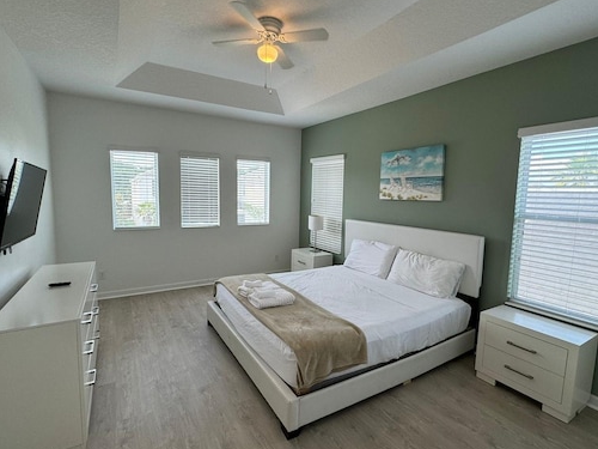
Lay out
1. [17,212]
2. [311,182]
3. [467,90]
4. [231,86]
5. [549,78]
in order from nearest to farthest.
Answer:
[17,212] < [549,78] < [467,90] < [231,86] < [311,182]

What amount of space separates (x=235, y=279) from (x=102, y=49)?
249cm

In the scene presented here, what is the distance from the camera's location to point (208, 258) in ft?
16.9

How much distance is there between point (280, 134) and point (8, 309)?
177 inches

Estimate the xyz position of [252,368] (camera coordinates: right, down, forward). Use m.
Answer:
(-0.37, 1.14, 2.44)

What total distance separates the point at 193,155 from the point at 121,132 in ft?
3.22

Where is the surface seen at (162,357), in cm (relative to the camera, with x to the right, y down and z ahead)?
(-131, 127, 296)

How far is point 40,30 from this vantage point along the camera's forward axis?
8.04 feet

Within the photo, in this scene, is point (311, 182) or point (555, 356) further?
point (311, 182)

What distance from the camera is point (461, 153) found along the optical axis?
328 centimetres

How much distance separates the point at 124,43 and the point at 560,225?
4092mm

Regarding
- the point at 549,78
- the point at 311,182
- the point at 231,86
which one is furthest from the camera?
the point at 311,182

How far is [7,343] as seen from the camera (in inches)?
64.9

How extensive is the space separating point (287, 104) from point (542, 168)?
326 cm

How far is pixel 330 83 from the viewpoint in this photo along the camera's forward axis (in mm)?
3688

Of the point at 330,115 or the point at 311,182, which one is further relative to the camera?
the point at 311,182

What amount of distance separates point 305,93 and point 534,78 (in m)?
2.51

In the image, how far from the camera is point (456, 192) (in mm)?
3333

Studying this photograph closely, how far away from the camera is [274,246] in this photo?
229 inches

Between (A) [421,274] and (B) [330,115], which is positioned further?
(B) [330,115]

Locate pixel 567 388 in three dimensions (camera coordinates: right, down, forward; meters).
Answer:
(1.92, 1.17, 2.17)

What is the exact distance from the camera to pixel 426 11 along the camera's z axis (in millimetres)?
2391

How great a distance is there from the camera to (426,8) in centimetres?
237
